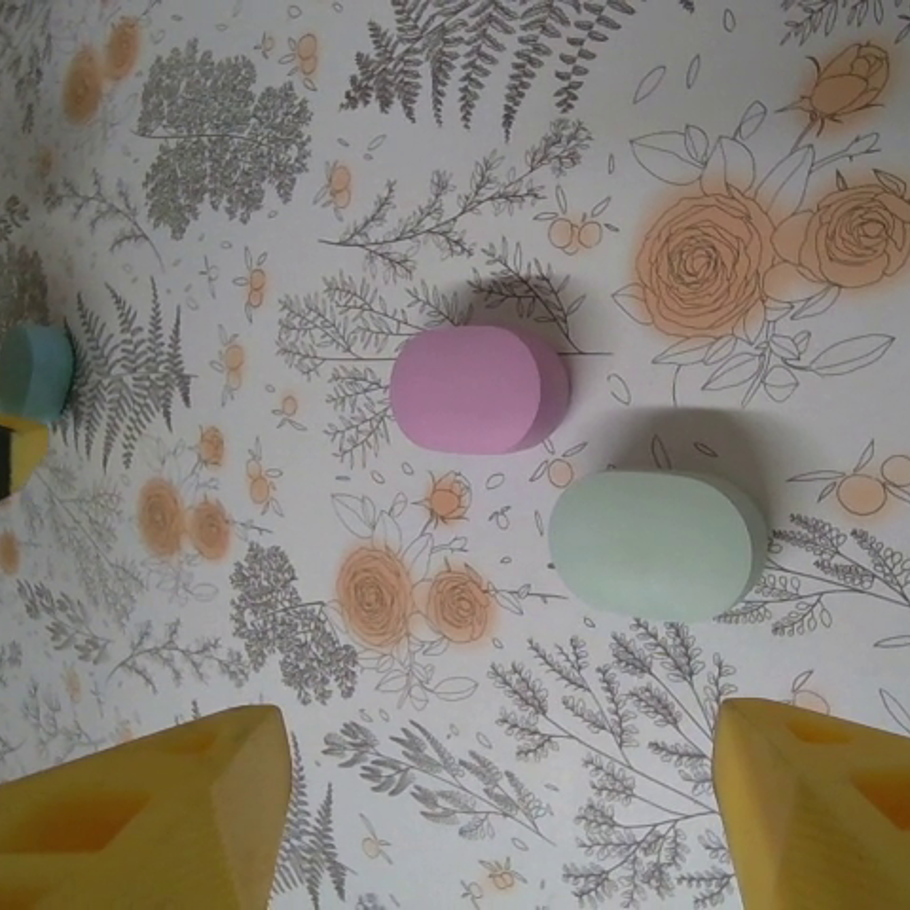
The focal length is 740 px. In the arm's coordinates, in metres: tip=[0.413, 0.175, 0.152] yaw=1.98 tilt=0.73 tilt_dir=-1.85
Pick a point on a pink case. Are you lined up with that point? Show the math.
Pink case: pixel (476, 389)
Where the gripper would land if lowered vertically: (754, 592)
Gap right in the image ≈ -0.081 m
Gap up in the image ≈ 0.056 m
Image right, in the arm's axes = (cos(yaw), sin(yaw)) = (cos(1.98), sin(1.98)) = (-0.398, 0.917)
Image up, in the arm's axes = (-sin(yaw), cos(yaw)) = (-0.917, -0.398)
Move = gap right × image right + gap up × image up = -0.081 × (-0.398, 0.917) + 0.056 × (-0.917, -0.398) = (-0.019, -0.097) m
Target = tip + move = (0.413, 0.175) + (-0.019, -0.097) = (0.394, 0.078) m
Distance to move = √((-0.019)² + (-0.097)²) = 0.099 m
Lined up (within 0.02 m)? 0.099 ≥ 0.02, so no
